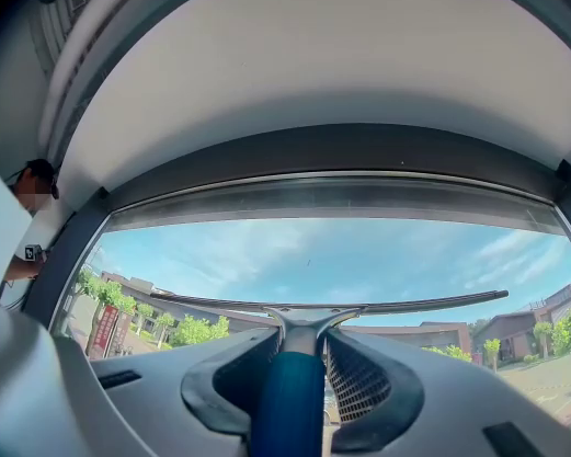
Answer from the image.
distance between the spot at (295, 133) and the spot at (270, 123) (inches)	1.9
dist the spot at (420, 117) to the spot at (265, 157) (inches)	11.3
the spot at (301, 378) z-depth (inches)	2.7
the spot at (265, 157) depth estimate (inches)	12.3
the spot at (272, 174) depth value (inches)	12.4
